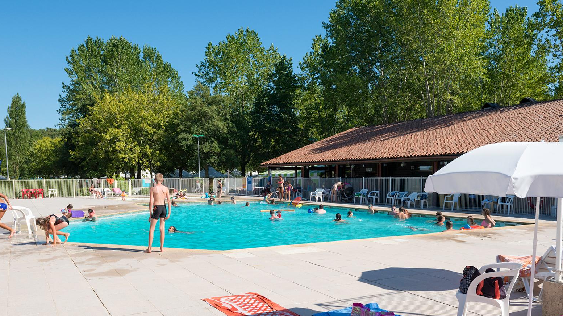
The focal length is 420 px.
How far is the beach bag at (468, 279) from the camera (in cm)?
442.2
